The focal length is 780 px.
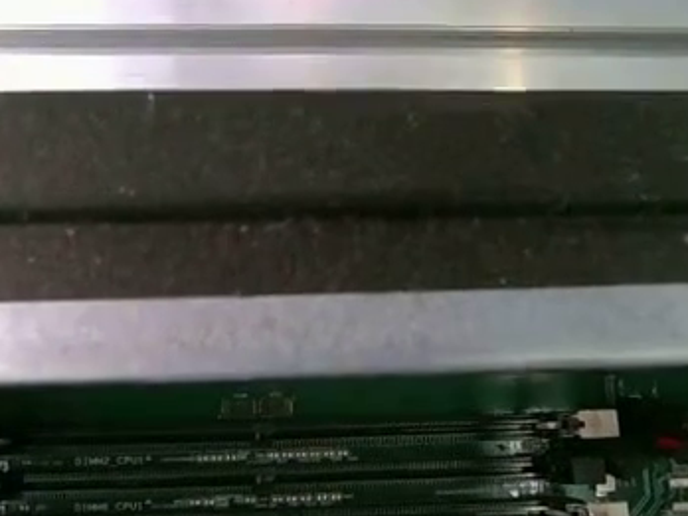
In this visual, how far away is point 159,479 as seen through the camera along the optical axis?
185 mm

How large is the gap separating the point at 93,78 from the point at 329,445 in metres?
0.129

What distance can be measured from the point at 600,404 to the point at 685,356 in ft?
0.500

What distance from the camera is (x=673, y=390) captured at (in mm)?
206

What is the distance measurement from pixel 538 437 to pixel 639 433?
24mm

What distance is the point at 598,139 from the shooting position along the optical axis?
0.170 ft

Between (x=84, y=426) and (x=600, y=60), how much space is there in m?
0.190

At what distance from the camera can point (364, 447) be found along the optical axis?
0.192 meters

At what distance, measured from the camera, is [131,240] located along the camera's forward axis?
0.049 meters

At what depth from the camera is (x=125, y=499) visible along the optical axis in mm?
183

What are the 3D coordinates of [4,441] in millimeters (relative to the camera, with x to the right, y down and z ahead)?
(-80, 43, 180)

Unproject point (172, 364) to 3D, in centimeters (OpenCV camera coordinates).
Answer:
(-1.1, 0.7, 4.8)

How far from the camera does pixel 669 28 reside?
257 millimetres

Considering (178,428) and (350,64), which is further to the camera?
(350,64)

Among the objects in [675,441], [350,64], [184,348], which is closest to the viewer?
[184,348]

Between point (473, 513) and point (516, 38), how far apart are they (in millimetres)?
146

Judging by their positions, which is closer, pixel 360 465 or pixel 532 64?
pixel 360 465

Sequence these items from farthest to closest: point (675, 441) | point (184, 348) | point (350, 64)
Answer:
point (350, 64), point (675, 441), point (184, 348)

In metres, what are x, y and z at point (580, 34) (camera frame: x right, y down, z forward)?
(0.076, -0.072, 0.253)

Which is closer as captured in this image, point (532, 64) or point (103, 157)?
point (103, 157)

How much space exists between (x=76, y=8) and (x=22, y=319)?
0.696ft

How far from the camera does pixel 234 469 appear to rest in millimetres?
188

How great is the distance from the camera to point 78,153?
0.048 m
